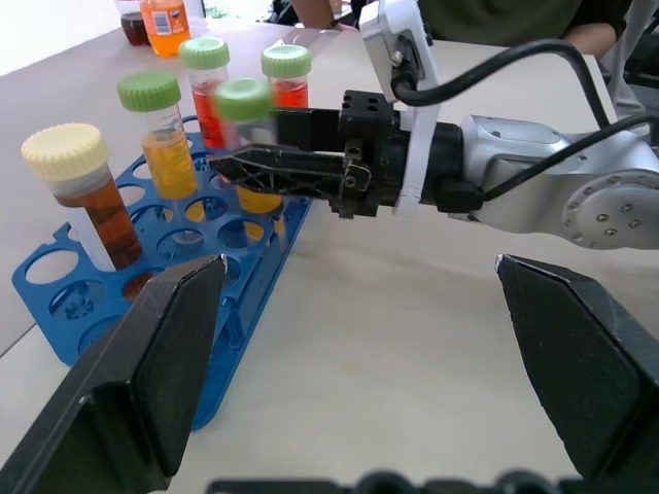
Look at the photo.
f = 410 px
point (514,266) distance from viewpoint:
10 centimeters.
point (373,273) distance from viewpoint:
29 centimeters.
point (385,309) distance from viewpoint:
27 centimeters.
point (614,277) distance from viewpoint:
28 centimeters.
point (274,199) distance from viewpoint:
25 centimeters.
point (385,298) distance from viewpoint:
27 centimeters.
